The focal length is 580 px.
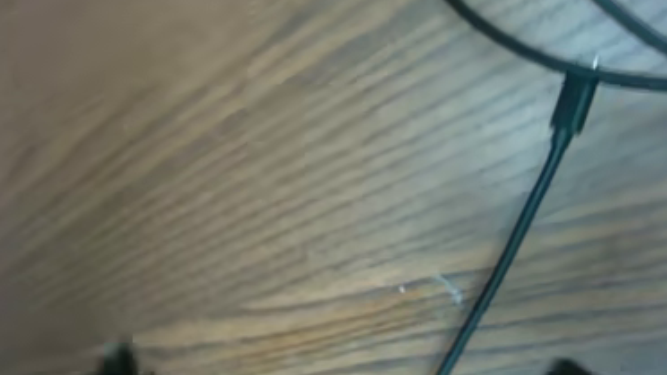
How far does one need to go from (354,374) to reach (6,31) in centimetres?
27.7

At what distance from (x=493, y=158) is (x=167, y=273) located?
17.1 centimetres

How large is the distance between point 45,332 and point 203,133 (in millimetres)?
153

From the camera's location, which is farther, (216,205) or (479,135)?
(216,205)

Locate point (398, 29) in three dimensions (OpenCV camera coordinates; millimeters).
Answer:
(28, -66, 243)

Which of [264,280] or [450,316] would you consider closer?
[450,316]

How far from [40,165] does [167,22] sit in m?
0.114

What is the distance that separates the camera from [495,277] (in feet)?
0.741

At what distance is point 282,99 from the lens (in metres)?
0.267

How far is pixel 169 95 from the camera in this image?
0.294m

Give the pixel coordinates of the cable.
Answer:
[454,357]

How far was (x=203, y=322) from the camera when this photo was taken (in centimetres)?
28.8

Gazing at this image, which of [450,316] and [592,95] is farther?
[450,316]

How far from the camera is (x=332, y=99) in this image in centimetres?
25.6

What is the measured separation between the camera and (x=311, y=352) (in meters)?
0.264

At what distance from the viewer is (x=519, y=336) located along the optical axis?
226 mm

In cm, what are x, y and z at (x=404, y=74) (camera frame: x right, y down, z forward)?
(3.0, -4.7, 24.3)

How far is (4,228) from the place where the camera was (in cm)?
34.5
